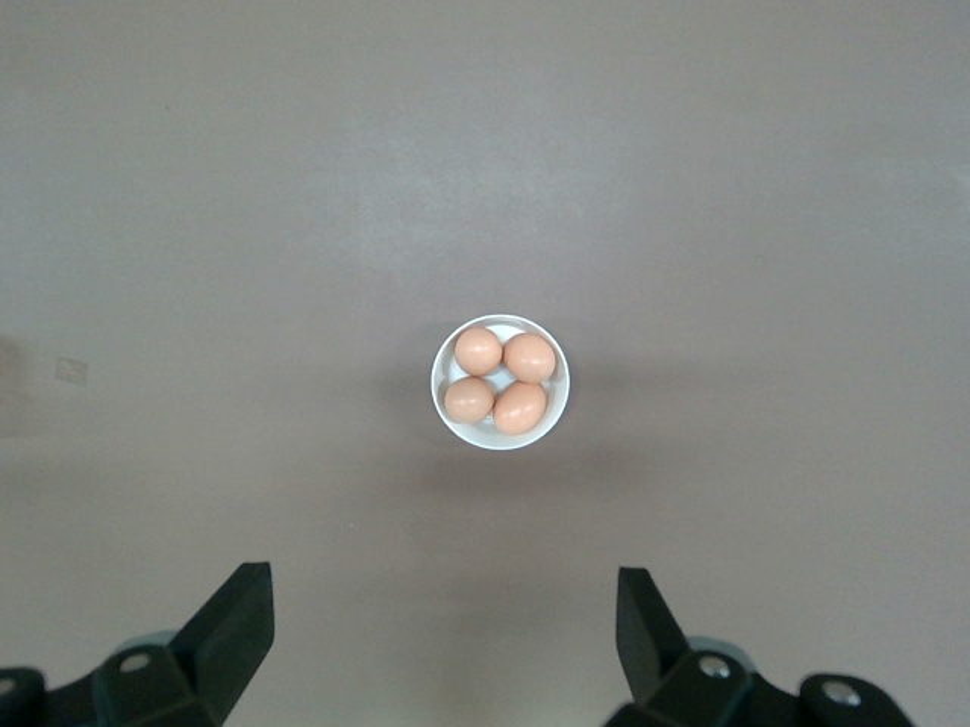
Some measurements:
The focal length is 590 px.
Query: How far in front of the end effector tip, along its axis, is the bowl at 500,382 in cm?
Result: around 37cm
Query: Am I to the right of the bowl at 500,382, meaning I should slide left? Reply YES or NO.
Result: NO
